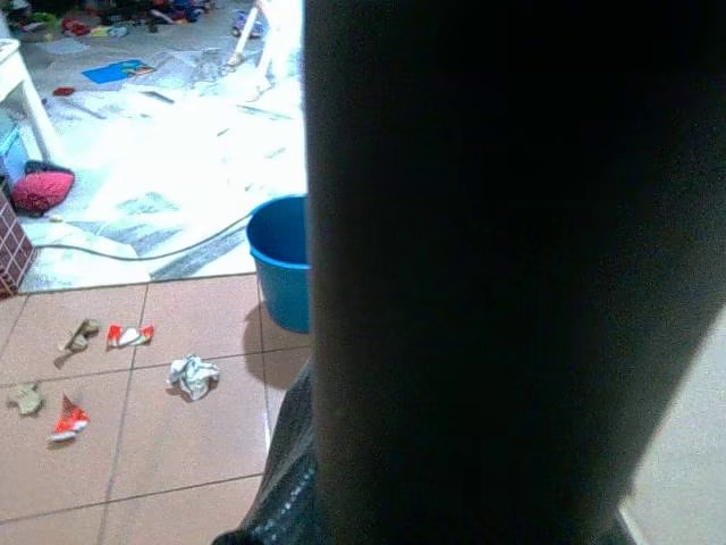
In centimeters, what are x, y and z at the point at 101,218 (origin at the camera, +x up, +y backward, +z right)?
(14.7, -140.6, -79.6)

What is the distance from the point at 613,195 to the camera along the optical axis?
0.057 m

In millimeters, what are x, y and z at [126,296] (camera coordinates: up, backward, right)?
(-76, -1174, -602)

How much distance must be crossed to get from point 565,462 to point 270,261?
0.891m

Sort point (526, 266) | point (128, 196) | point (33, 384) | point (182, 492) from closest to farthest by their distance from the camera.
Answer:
point (526, 266) < point (182, 492) < point (33, 384) < point (128, 196)

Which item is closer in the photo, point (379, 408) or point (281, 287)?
point (379, 408)

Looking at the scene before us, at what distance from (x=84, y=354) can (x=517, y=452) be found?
1.174 m

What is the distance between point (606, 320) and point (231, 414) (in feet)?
3.224

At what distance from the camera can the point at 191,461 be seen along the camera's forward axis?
0.876m

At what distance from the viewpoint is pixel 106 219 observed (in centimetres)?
140.7

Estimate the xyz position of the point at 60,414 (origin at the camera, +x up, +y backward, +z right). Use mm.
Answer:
(-296, -925, -605)

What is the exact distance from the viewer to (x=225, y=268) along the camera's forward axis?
1268 mm

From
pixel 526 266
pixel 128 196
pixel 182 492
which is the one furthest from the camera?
pixel 128 196

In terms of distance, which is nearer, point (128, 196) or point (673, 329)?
point (673, 329)

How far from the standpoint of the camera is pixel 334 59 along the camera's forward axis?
0.197ft

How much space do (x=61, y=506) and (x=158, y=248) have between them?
2.289 ft

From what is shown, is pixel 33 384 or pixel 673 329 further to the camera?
pixel 33 384

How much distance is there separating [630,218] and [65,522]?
1.015 metres

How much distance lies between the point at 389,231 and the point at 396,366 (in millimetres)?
20

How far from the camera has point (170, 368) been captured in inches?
40.16

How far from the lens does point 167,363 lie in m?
1.029

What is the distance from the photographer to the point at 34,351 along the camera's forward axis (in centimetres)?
103.4

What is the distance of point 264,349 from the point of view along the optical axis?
1073 millimetres
